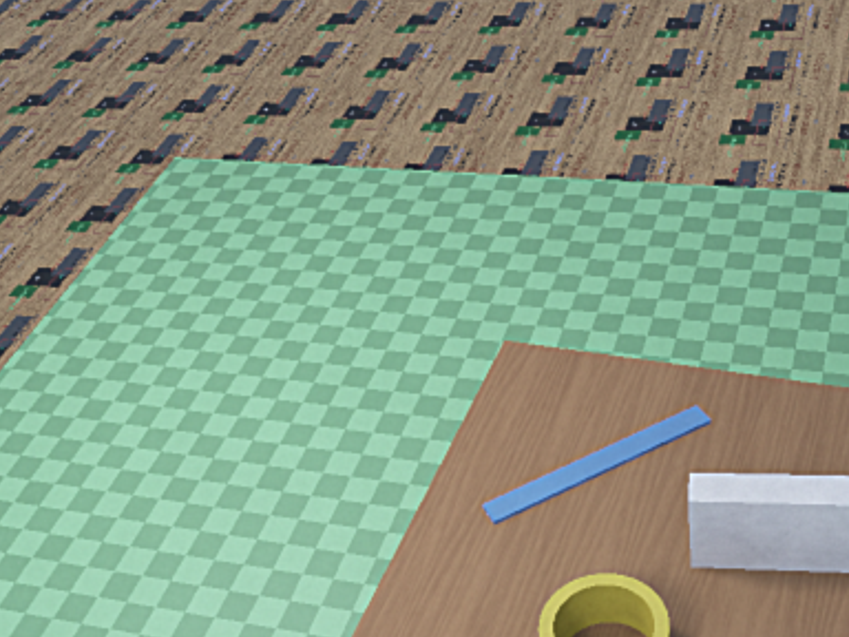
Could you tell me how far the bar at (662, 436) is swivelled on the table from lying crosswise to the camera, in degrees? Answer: 24
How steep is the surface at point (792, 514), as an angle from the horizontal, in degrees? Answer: 88
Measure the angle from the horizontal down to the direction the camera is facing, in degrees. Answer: 39
